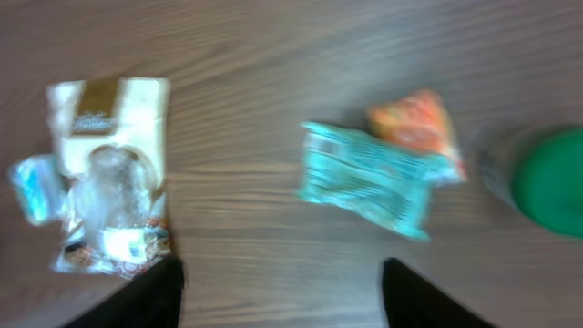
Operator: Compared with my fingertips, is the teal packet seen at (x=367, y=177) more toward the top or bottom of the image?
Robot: top
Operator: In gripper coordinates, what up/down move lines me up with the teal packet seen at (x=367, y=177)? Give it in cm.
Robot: 4.4 centimeters down
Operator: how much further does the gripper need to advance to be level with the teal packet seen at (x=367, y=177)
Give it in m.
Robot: 0.151 meters
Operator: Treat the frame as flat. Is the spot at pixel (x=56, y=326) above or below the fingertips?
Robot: below
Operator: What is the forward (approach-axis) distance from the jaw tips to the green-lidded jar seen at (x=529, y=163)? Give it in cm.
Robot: 9.0 centimeters
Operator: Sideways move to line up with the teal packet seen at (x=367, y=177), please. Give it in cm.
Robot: 6.5 centimeters right
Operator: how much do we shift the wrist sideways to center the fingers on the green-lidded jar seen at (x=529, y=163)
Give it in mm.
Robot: 145 millimeters right
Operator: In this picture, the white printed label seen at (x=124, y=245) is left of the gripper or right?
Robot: left
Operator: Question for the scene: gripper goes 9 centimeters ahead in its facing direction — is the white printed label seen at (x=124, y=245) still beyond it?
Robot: yes
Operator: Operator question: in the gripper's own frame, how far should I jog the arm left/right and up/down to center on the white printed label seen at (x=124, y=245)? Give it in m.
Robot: 0.185 meters left; 0.149 meters down
